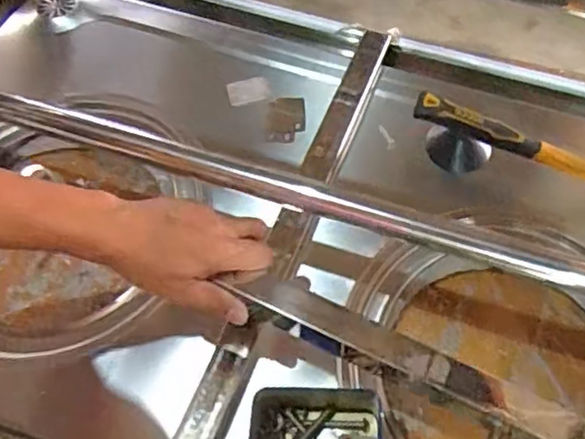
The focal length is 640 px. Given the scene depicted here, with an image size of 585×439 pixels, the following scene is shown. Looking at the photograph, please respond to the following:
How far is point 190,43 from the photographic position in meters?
0.905

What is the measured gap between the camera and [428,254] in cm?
72.8

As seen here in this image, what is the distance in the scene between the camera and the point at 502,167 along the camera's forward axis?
78.0cm

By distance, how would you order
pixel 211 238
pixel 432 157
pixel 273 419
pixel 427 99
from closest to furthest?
pixel 211 238
pixel 273 419
pixel 427 99
pixel 432 157

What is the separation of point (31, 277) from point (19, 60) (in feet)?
1.105

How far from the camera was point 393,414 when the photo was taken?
675 millimetres

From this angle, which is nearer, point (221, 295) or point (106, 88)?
point (221, 295)

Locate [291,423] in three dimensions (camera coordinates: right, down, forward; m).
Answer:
(0.002, 0.192, 0.643)

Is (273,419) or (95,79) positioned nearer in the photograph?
(273,419)

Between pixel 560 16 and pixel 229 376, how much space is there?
178.4 cm

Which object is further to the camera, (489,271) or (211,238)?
(489,271)

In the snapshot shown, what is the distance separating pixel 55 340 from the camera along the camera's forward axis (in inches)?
28.79

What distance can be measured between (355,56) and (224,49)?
0.623 ft

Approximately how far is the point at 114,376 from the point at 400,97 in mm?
477

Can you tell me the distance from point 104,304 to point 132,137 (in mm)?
231

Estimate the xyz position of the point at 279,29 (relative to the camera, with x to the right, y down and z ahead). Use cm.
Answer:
(-1.9, -27.8, 91.0)

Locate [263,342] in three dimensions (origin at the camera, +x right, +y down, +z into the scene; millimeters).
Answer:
(-26, 121, 674)

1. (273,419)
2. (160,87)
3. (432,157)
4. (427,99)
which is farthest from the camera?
(160,87)

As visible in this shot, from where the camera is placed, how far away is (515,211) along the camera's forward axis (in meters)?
0.754

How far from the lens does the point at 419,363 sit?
52.5 centimetres

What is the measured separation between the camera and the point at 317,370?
67.0 cm

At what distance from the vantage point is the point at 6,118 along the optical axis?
0.654 meters

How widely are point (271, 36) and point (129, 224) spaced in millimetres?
473
